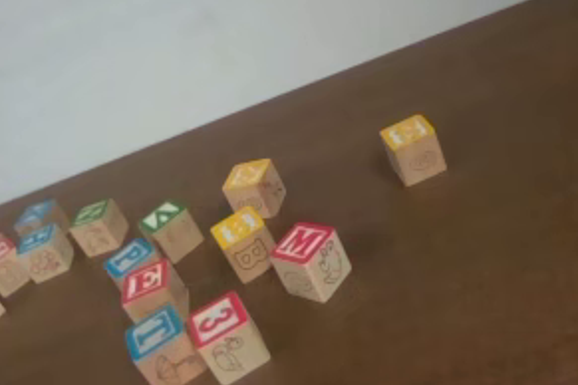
further back: the block at 308,256 or the wooden cube at 410,139	The wooden cube.
spatial distance the block at 308,256 to the wooden cube at 410,139	0.112 m.
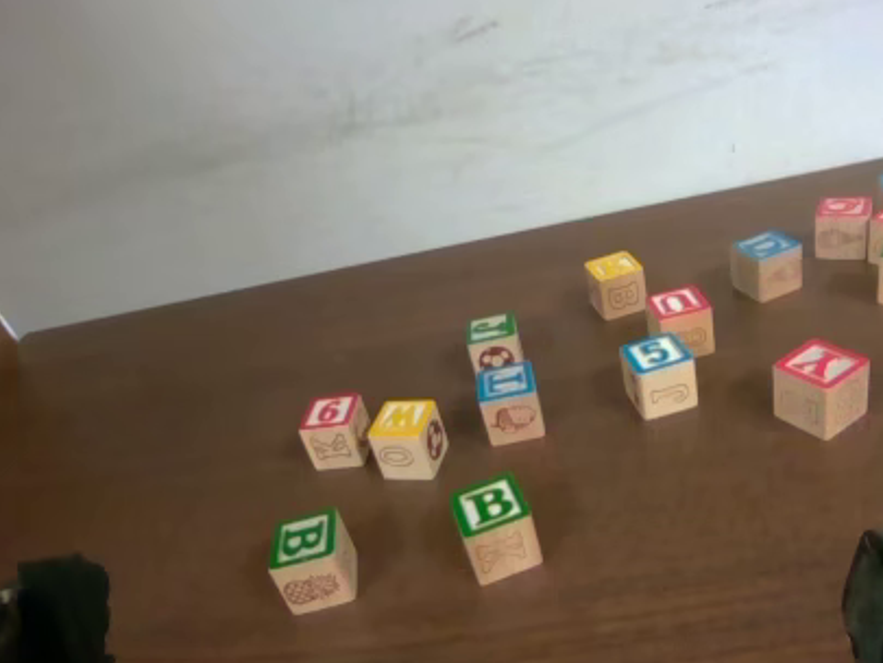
spatial distance the wooden cube at 818,371 to the block at 493,522	0.166 m.
